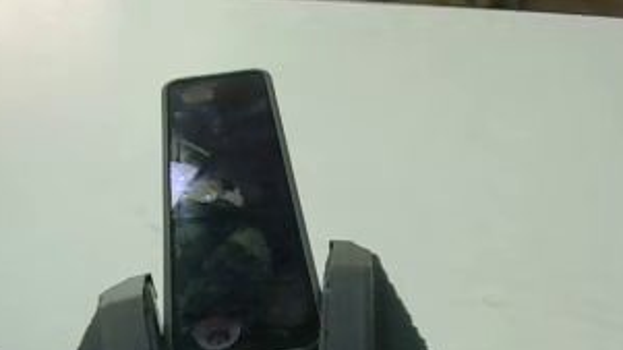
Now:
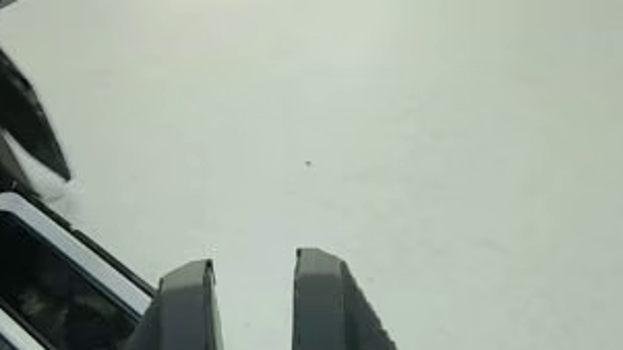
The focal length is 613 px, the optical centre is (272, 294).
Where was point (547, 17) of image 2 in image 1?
[318, 47]
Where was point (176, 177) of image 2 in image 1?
[43, 278]
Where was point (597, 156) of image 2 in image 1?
[385, 148]
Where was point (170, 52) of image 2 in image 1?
[4, 174]
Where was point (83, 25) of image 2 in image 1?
out of view
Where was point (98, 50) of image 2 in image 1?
out of view
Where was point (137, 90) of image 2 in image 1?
out of view
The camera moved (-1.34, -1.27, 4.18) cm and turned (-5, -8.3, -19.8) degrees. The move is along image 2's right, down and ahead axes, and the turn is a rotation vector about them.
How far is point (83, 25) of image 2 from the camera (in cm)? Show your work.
Match in image 1: out of view, so can't triangulate
Depth by eye ≈ 39.7 cm
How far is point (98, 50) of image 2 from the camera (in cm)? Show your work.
Match in image 1: out of view, so can't triangulate
Depth by eye ≈ 37.5 cm
